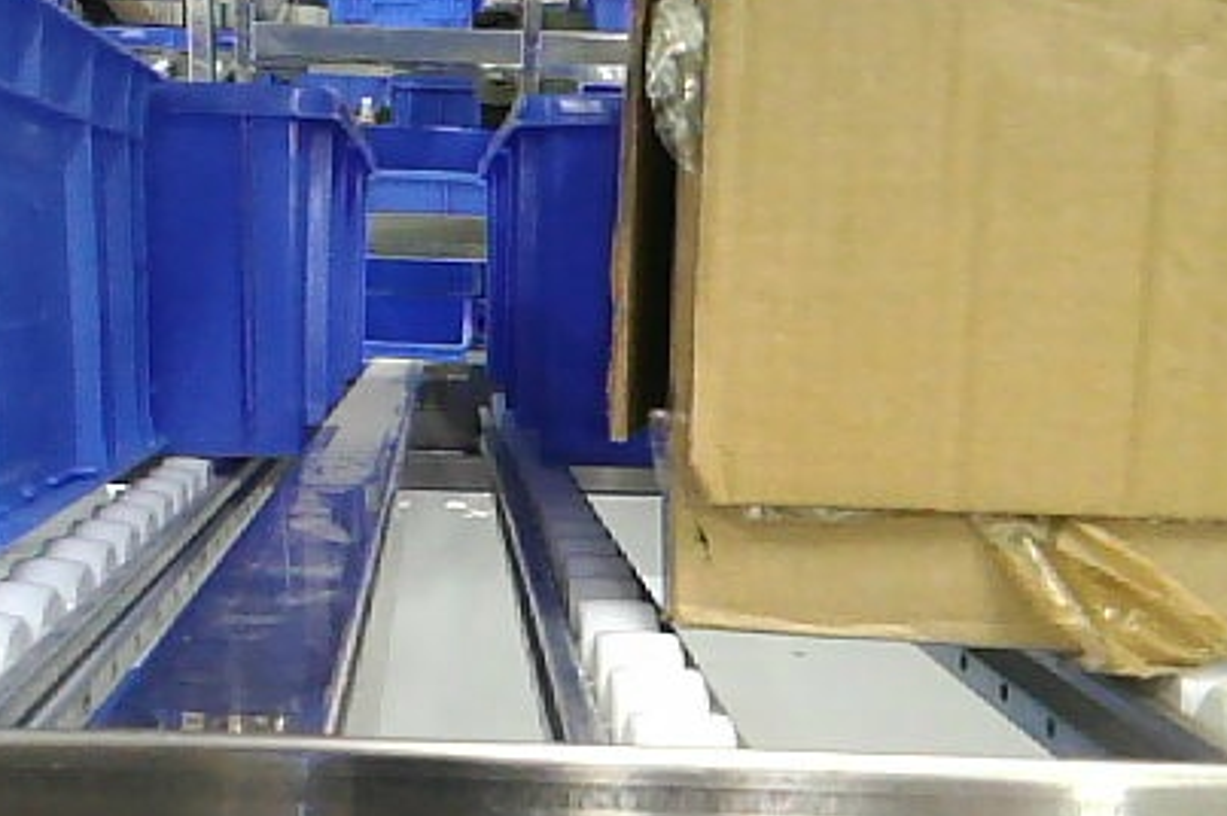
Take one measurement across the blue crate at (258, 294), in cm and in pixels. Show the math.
Real span ~ 17.1 cm
Endpoints: (258, 83), (258, 452)
Apparent span = 452 - 83 = 369 px
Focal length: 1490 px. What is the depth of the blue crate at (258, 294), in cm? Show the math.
Depth = focal length * real span / apparent span = 1490 * 17.1 / 369 = 69.0 cm
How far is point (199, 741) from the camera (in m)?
0.23
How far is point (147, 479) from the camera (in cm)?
62.9
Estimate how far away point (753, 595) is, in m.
0.40
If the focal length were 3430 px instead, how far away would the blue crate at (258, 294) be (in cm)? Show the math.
Depth = focal length * real span / apparent span = 3430 * 17.1 / 369 = 159.0 cm
